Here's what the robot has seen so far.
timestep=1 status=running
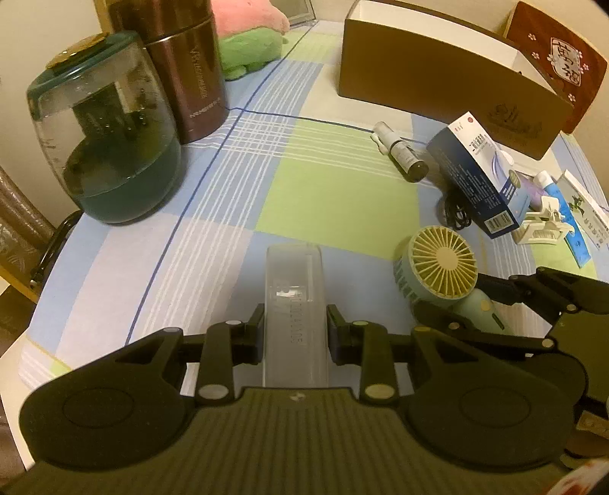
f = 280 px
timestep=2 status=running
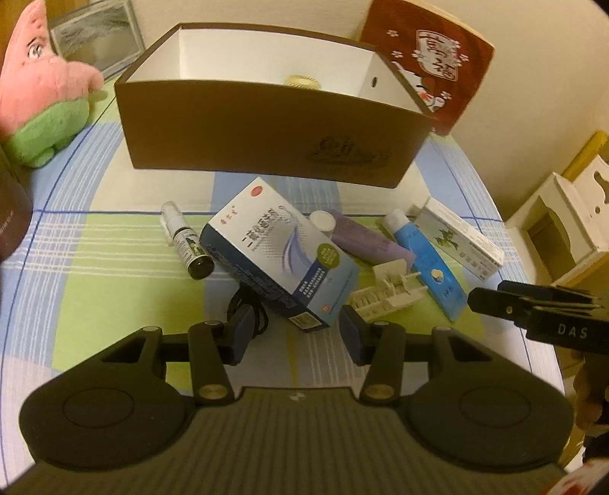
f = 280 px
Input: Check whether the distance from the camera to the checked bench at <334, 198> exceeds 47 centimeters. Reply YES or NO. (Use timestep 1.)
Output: NO
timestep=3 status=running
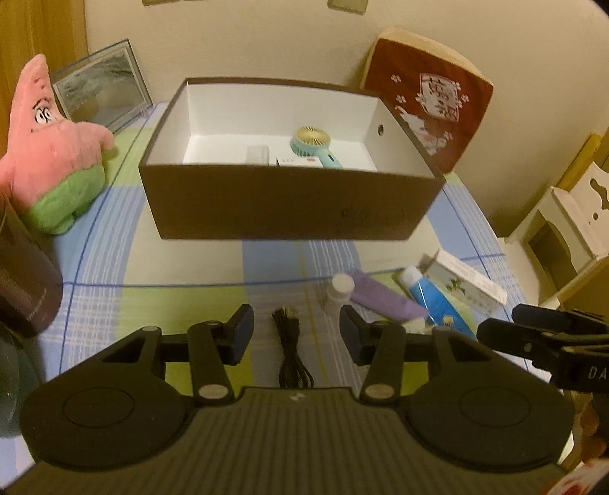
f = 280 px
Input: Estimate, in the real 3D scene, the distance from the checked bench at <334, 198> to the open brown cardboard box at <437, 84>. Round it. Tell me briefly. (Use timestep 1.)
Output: Best guess: 22 centimeters.
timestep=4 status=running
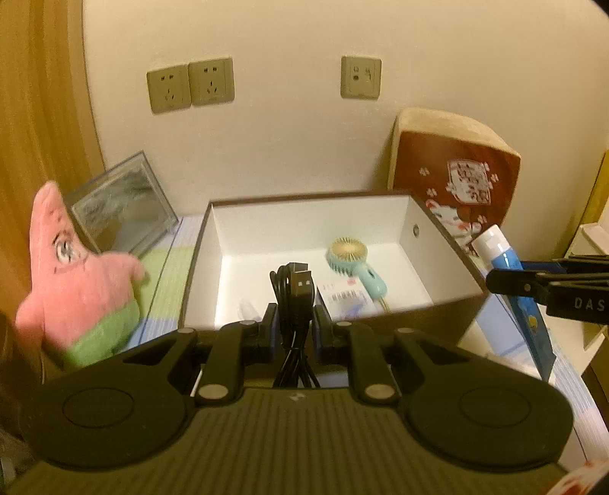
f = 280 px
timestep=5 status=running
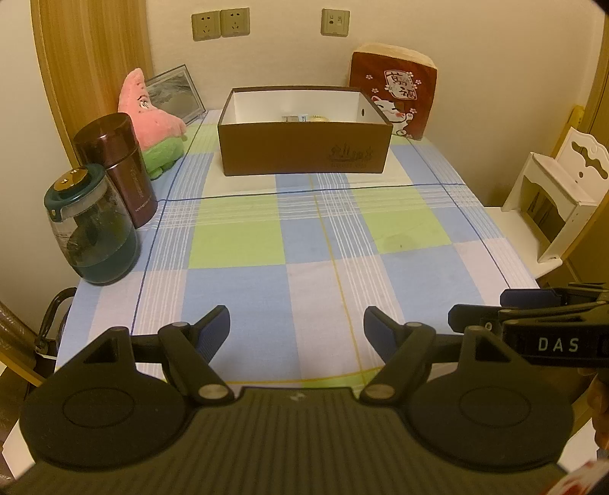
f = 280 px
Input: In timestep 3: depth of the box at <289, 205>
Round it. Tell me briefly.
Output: Close to 31 centimeters.
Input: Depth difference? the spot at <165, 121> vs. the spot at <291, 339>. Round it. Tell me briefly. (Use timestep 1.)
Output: 8 centimeters, approximately.
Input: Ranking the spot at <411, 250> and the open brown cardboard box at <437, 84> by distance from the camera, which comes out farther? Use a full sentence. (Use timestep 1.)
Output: The open brown cardboard box at <437, 84> is the more distant one.
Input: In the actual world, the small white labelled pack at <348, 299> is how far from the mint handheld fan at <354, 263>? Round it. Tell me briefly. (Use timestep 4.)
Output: That's roughly 8 centimeters.
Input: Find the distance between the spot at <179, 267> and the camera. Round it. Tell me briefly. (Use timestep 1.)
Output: The spot at <179, 267> sits about 22 centimeters away.
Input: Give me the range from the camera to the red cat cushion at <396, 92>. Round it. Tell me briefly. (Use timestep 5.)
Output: The red cat cushion at <396, 92> sits about 64 centimeters away.
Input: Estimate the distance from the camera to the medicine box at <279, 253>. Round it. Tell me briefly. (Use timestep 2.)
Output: About 21 centimeters.
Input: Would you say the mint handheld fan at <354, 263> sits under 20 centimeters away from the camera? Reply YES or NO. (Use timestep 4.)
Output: NO
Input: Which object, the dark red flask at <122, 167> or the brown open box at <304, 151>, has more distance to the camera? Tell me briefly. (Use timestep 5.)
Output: Probably the brown open box.
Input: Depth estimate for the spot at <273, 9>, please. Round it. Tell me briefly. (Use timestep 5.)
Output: Approximately 62 centimeters.
